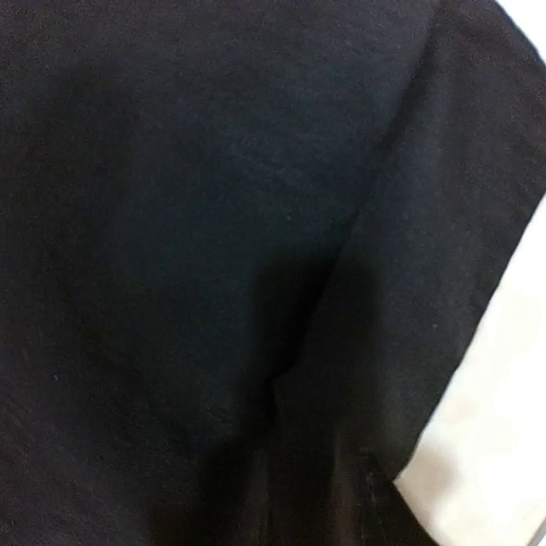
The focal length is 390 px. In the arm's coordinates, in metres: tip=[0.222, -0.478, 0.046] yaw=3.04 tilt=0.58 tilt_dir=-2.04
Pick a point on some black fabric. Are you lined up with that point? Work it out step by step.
Black fabric: at (239, 218)
Spot straight below the gripper: (288, 430)
Error right in the picture ≈ -0.016 m
Error up in the picture ≈ 0.072 m
Picture right, in the arm's axes = (cos(yaw), sin(yaw)) = (cos(3.04), sin(3.04)) = (-0.995, 0.101)
Picture up, in the arm's axes = (-sin(yaw), cos(yaw)) = (-0.101, -0.995)
Move = error right × picture right + error up × picture up = -0.016 × (-0.995, 0.101) + 0.072 × (-0.101, -0.995) = (0.009, -0.073) m
New position = tip + move = (0.222, -0.478) + (0.009, -0.073) = (0.231, -0.551) m
Length of the move = √(0.009² + (-0.073)²) = 0.074 m
Lined up (within 0.02 m)? 0.074 ≥ 0.02, so no
